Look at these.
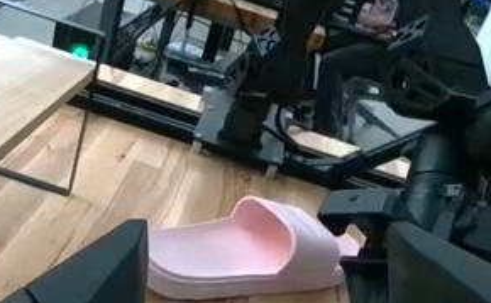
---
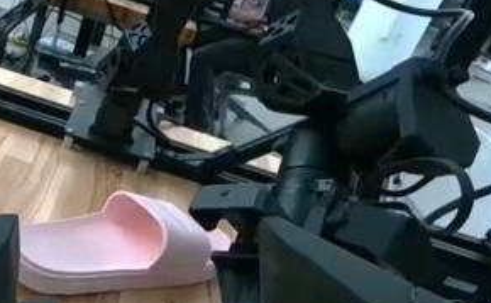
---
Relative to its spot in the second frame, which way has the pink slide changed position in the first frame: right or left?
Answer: Right.
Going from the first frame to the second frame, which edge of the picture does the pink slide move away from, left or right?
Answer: Right.
